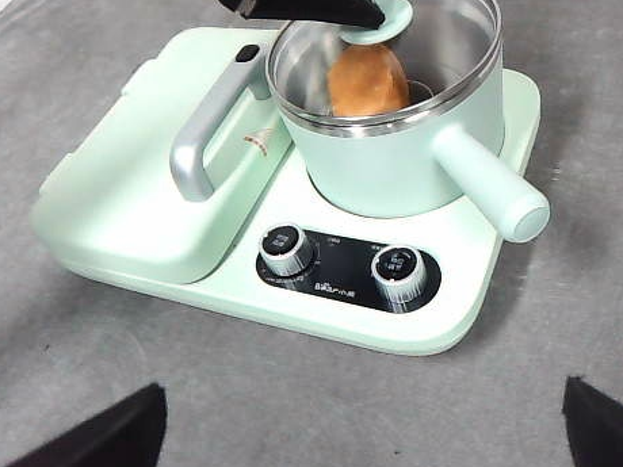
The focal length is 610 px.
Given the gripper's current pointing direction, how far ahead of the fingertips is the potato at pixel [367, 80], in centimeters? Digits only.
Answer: 30.9
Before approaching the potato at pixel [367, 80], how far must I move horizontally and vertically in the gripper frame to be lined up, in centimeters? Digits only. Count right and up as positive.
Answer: (0.2, 3.4)
